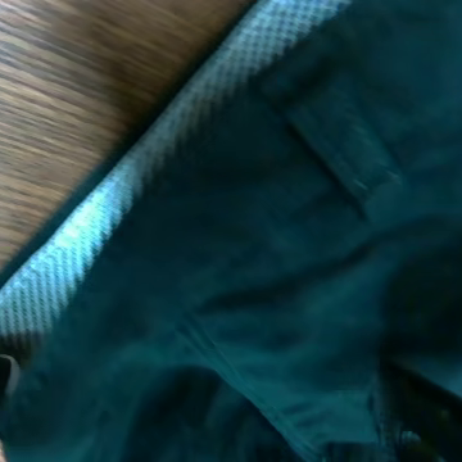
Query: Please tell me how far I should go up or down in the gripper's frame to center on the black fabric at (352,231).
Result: 2.5cm up
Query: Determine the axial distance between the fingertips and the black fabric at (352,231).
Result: 2.6cm
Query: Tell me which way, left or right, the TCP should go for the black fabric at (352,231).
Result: right
